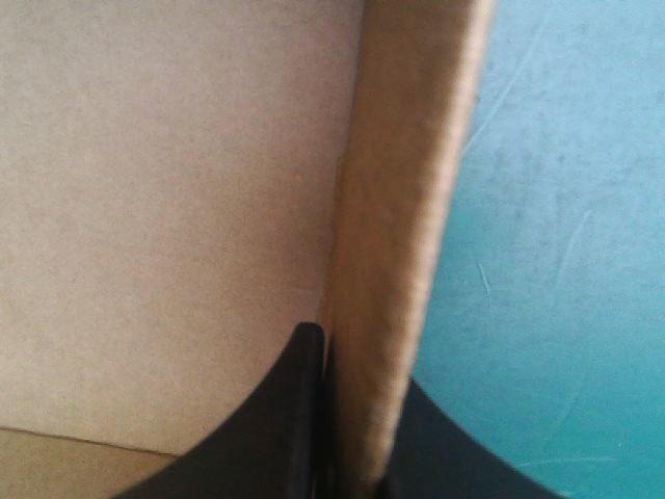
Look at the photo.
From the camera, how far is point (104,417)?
roughly 0.183 m
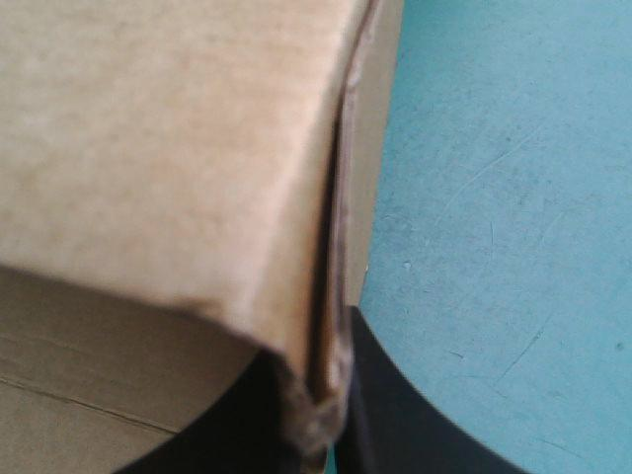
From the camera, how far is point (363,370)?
roughly 0.089 m
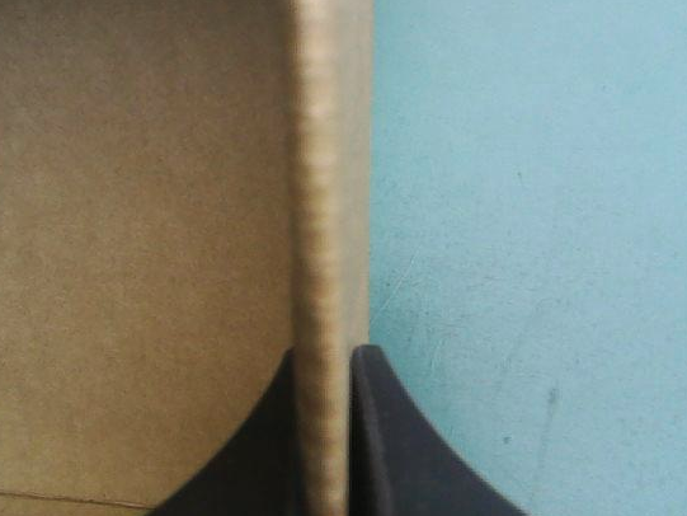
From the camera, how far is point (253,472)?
roughly 0.078 m
